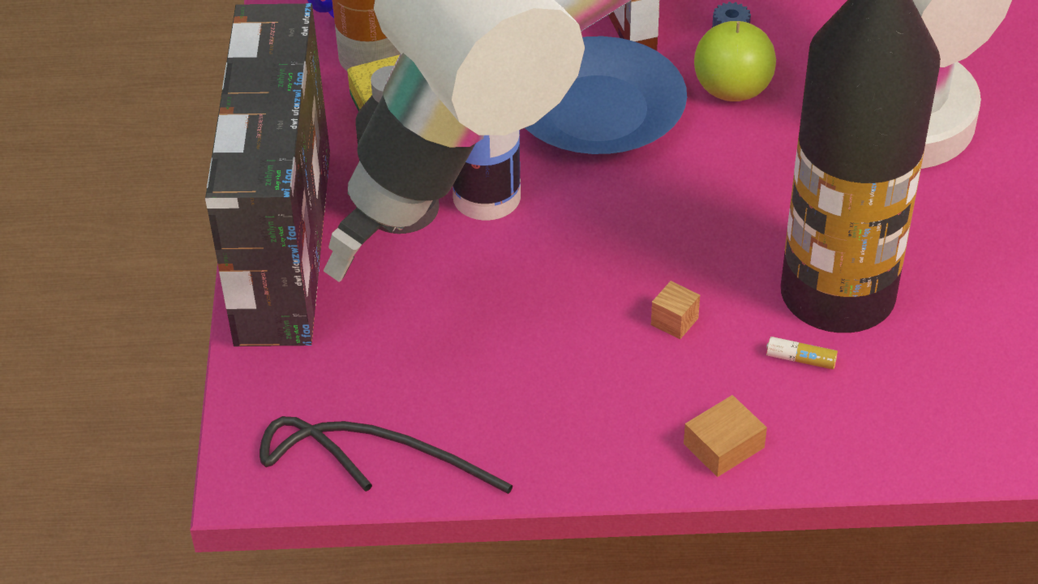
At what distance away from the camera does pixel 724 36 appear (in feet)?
5.184

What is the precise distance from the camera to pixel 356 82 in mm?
1598

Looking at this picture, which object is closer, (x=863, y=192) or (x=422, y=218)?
(x=863, y=192)

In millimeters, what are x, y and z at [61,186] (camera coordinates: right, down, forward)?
(-670, -155, 2819)

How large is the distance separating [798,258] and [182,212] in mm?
1533

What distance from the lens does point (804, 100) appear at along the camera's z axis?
1.323 m

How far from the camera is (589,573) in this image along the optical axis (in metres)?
2.340

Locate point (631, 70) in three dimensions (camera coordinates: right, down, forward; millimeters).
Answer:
(95, -187, 1632)

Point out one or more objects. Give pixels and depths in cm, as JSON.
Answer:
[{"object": "battery", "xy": [801, 353], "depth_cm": 140.9}]

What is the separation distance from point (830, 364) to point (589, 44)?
39.3 cm

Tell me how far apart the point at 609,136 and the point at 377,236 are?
0.215 meters

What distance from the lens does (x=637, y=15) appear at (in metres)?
1.626

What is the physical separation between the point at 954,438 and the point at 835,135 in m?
0.240

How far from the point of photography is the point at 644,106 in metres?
1.608

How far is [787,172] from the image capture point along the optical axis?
5.109 feet

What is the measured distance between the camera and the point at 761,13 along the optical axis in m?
1.695

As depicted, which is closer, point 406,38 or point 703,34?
point 406,38

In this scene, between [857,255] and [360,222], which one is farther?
[857,255]
